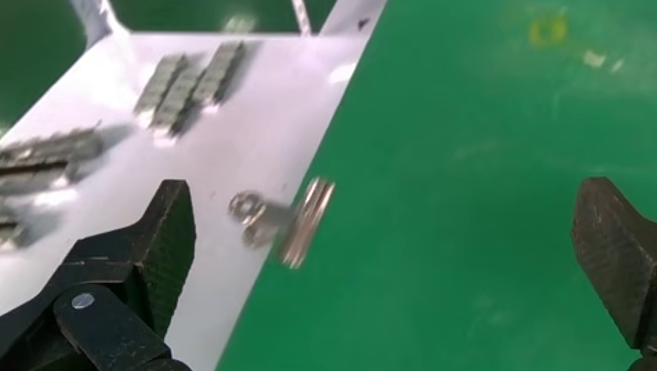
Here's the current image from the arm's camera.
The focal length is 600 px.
**I want to know how far the surface at 493,286 is from the camera. Reply in plain English.**
Judging by eye, the surface at 493,286 is 0.364 metres from the camera.

**How distant is the surface at 619,145 from the surface at 648,326? Reply in plain English.**
The direct distance between the surface at 648,326 and the surface at 619,145 works out to 0.333 metres.

**Tell me how far into the scene the surface at 641,156 sits, measured from the camera. Reply in plain English.**
The z-distance from the camera to the surface at 641,156 is 0.411 metres.

**What's the distance from my viewpoint to the surface at 648,326? Reply in plain English.**
The camera's distance to the surface at 648,326 comes out to 0.125 metres.

**Is it more than 0.8 metres from the camera to the surface at 595,299?**
no

**the surface at 619,145 vs the surface at 454,295, which is further away
Reply in plain English.**
Between the surface at 454,295 and the surface at 619,145, the one that lies farther from the camera is the surface at 619,145.

**Would you say the surface at 570,200 sits under 1 metre away from the camera?**
yes

**Estimate the real-world distance between the surface at 493,286 and the surface at 595,299. Reply in plain English.**
Measured point to point, the surface at 493,286 and the surface at 595,299 are 0.058 metres apart.

